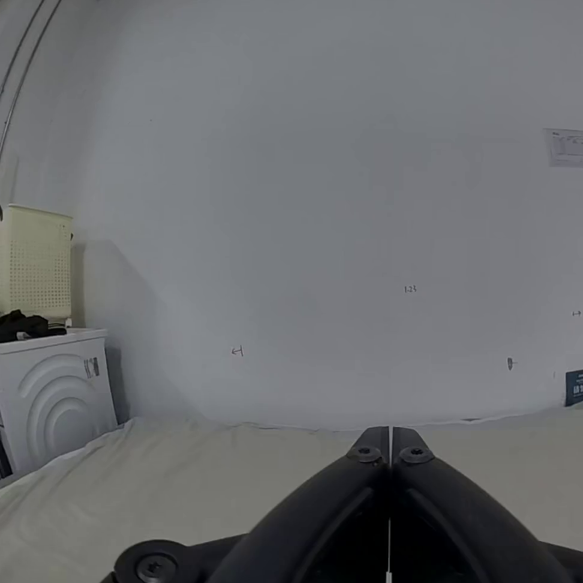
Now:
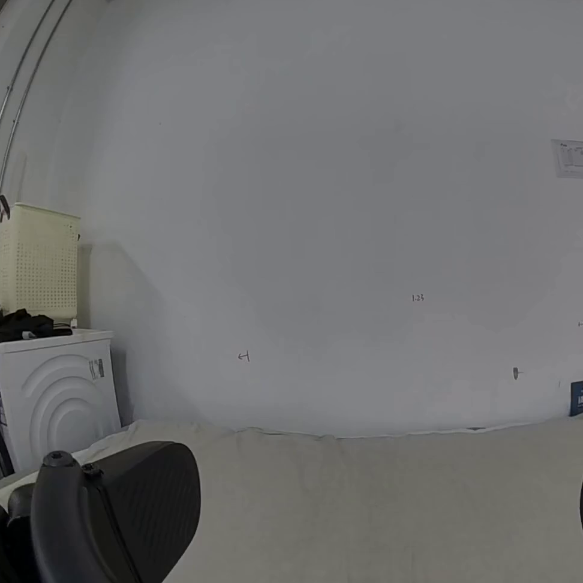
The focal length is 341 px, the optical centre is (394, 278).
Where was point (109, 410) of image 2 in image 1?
[105, 408]
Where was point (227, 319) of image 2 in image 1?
[221, 314]
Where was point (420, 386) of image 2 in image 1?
[414, 378]
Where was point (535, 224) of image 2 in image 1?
[527, 214]
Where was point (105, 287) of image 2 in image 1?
[99, 285]
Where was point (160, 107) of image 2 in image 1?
[151, 103]
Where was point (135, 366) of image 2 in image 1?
[131, 363]
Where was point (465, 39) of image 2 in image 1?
[456, 30]
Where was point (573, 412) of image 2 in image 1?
[568, 403]
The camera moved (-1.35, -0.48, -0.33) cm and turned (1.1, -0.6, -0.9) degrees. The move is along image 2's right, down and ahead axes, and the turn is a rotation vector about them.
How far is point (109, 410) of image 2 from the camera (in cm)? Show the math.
In image 1: (105, 408)
Lens distortion: too large to triangulate
Depth ≈ 98.2 cm
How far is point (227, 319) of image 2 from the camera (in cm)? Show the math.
In image 1: (221, 314)
Lens distortion: too large to triangulate
Depth ≈ 116.5 cm
